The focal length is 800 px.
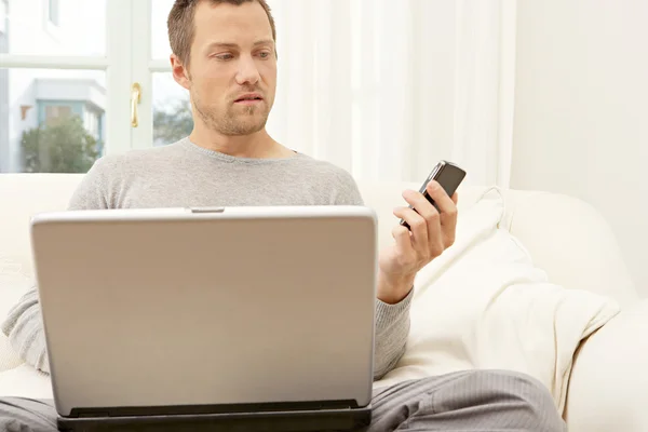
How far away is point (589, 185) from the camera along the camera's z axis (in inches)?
94.4

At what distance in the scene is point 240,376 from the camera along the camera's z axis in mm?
834

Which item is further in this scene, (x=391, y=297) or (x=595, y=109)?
(x=595, y=109)

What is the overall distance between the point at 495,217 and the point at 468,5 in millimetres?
975

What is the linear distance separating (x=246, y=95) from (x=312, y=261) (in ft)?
2.35

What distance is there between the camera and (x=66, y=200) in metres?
1.71

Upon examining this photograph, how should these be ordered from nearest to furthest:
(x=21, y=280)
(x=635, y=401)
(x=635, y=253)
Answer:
(x=635, y=401)
(x=21, y=280)
(x=635, y=253)

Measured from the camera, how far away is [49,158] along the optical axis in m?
2.67

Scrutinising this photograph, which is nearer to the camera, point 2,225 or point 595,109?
point 2,225

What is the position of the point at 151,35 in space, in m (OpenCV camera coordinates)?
(-0.56, -0.59, 2.60)

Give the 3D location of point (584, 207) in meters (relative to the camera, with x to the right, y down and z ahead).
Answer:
(0.59, -0.02, 1.79)

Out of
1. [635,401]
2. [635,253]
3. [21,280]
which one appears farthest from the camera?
[635,253]

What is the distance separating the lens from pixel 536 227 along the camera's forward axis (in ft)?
5.70

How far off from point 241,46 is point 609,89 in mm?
1345

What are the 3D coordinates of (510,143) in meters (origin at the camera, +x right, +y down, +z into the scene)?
(0.56, -0.22, 2.41)

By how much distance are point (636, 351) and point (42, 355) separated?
0.92m

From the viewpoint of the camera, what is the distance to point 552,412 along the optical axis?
92cm

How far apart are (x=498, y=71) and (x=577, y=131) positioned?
299 mm

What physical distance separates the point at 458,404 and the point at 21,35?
217 centimetres

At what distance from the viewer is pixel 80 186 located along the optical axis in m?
1.43

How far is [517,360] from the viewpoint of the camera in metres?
1.33

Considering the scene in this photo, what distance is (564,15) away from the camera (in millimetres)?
2418

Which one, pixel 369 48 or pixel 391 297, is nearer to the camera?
pixel 391 297
